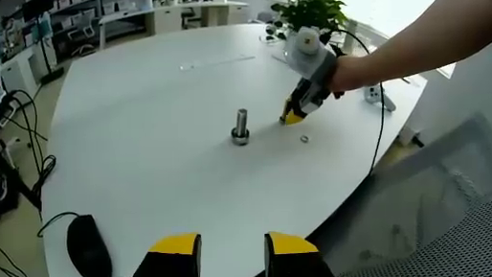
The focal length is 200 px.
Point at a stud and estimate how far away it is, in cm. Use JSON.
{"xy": [240, 126], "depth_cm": 36.5}
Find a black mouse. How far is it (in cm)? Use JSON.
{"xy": [89, 247], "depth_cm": 20.8}
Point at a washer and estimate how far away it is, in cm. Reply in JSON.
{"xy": [304, 139], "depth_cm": 40.8}
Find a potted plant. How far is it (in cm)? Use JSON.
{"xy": [311, 8], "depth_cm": 78.9}
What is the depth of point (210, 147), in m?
0.381
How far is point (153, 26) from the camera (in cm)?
259.1
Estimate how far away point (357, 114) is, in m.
0.501
